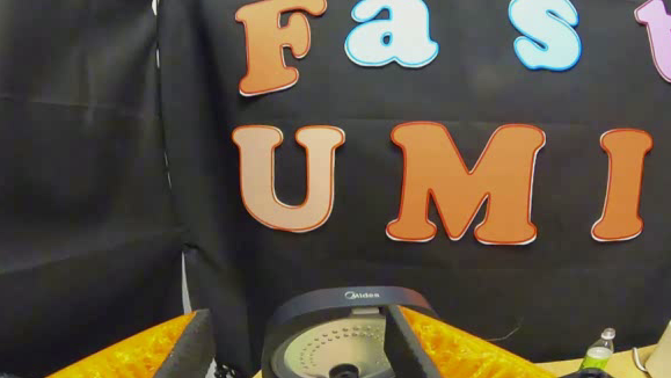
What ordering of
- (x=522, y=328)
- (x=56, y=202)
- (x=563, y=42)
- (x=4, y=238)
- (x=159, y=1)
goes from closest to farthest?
(x=4, y=238), (x=56, y=202), (x=563, y=42), (x=522, y=328), (x=159, y=1)

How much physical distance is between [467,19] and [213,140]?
81.7 centimetres

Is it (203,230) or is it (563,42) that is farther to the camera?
(203,230)

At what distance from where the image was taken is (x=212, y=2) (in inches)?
38.74

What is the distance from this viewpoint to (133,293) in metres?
0.869

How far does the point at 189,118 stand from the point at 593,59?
116.1 cm

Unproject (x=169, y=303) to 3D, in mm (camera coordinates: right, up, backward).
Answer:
(-504, -421, -1031)

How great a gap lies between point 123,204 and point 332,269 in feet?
1.944

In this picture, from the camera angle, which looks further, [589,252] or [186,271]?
[186,271]

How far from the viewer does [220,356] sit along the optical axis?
1.142 metres

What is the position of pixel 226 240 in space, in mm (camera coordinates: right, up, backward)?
(-331, -186, -1099)

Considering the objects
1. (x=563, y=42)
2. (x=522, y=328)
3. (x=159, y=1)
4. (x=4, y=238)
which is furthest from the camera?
(x=159, y=1)

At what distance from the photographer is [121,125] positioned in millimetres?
874

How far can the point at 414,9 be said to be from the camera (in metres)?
0.842

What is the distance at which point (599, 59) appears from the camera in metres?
0.719

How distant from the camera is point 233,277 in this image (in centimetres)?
112.5

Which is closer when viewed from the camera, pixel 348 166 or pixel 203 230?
pixel 348 166

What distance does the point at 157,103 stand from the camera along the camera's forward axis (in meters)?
1.029

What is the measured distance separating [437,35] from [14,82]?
1.001 metres

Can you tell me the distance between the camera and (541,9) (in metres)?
0.747

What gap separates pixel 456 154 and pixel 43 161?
37.18 inches

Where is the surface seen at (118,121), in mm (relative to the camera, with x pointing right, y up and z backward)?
(-585, 199, -864)

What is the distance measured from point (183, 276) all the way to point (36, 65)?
2.768ft
